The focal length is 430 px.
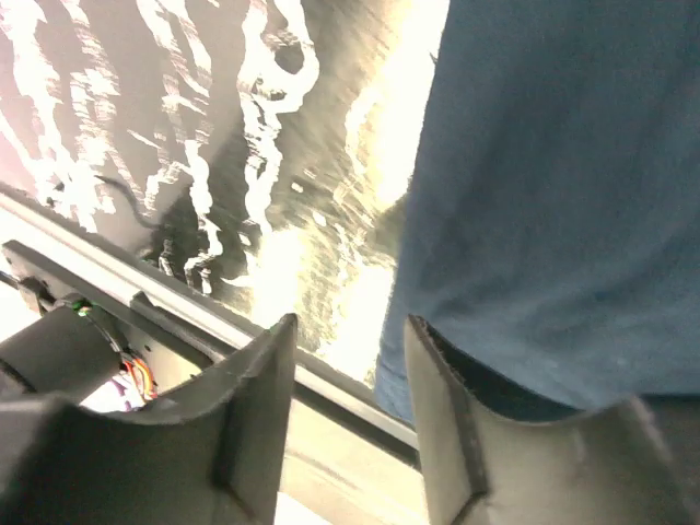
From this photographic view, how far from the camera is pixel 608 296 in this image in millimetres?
135

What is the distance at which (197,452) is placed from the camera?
0.060 m

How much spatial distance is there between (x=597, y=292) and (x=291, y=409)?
0.182 meters

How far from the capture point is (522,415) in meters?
0.063

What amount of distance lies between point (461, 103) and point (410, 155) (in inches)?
0.93

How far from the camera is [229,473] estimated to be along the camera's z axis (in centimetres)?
7.5

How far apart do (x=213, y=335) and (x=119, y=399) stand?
6.82 inches

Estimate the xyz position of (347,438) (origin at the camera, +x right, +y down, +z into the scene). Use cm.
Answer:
(-0.4, 9.8, 24.4)

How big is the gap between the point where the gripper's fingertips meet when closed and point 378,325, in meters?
0.043

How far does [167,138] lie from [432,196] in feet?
0.410

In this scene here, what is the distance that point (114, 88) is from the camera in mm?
192

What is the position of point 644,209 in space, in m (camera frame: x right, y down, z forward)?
(0.081, -0.016, 0.118)

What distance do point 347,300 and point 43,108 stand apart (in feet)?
0.631

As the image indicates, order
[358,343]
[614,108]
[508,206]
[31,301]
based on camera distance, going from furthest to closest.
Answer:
[31,301] > [358,343] > [508,206] > [614,108]

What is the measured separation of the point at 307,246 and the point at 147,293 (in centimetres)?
14.1

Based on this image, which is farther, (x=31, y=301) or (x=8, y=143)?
(x=31, y=301)

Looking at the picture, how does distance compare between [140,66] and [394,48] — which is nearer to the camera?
[394,48]

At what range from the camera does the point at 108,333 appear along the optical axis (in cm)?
28.3

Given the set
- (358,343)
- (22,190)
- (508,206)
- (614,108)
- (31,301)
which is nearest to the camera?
(614,108)

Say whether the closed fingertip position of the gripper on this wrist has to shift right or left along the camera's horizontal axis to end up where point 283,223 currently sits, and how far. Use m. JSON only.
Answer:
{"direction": "left", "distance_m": 0.029}

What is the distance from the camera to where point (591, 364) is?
0.491ft

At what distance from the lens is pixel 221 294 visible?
234mm

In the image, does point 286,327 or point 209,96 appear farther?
point 209,96

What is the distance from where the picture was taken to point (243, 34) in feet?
0.487

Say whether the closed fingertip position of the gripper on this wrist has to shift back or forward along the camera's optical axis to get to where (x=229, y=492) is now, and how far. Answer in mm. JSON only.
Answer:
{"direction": "back", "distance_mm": 74}

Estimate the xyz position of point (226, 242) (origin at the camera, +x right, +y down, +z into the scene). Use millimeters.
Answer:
(-62, -12, 210)

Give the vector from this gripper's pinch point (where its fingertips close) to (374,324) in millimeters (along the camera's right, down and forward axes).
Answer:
(11, 6, 42)
